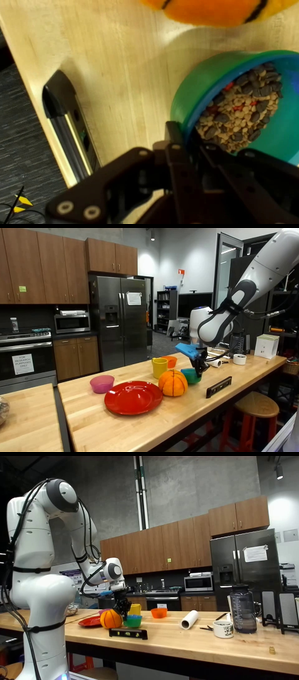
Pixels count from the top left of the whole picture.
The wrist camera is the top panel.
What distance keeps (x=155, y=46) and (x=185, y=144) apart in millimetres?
102

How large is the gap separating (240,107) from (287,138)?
4.8 centimetres

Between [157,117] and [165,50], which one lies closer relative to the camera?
[165,50]

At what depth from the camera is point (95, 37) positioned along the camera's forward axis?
0.197 m

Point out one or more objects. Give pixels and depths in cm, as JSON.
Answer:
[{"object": "round blue-green plastic bowl", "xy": [295, 124], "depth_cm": 20.0}]

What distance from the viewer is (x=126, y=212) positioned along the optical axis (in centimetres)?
10.8

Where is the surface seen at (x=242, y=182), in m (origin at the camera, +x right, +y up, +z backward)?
(0.037, -0.028, -0.093)

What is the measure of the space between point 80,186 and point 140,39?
14.6 centimetres

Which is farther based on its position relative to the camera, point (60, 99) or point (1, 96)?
point (1, 96)

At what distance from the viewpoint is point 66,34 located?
0.193m

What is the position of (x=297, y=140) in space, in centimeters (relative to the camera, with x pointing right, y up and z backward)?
(12.4, -2.4, -19.7)

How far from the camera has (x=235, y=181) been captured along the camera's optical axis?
9.3cm

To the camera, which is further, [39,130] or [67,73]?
[39,130]

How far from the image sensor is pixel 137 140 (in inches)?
9.80

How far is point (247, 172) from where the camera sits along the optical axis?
0.326 ft

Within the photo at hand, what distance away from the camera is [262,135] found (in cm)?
21.7

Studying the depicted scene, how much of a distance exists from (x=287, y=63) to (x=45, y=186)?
1.681 meters

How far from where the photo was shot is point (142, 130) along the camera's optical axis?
244mm
